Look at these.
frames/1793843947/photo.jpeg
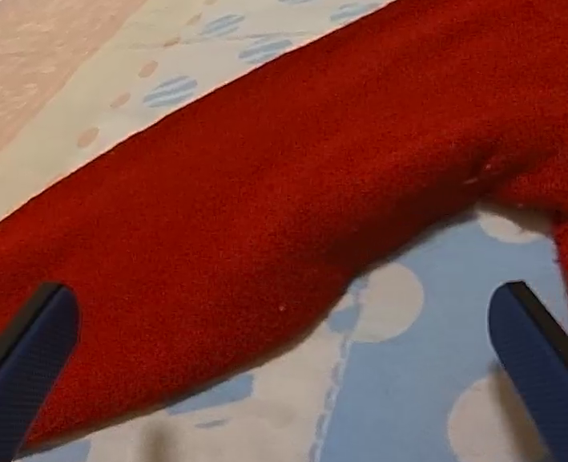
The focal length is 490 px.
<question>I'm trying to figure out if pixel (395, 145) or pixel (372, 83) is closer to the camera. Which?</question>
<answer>pixel (395, 145)</answer>
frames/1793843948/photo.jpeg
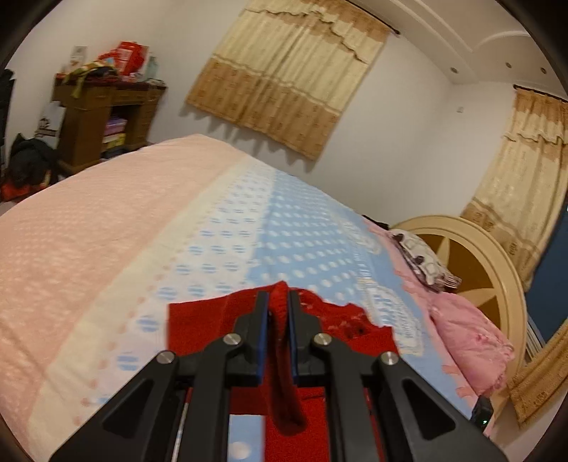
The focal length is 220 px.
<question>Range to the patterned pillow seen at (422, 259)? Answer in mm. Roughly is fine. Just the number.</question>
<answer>1150</answer>
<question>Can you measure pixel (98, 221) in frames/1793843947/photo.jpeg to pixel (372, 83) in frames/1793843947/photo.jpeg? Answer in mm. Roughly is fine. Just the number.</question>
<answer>130</answer>
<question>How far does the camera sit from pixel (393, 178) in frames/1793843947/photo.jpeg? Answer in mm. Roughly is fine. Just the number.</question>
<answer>154</answer>
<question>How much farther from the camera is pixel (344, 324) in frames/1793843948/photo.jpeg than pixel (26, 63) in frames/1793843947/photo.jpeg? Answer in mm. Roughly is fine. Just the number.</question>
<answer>134</answer>
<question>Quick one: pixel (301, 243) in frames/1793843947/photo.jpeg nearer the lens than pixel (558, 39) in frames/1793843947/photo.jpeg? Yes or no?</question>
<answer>Yes.</answer>
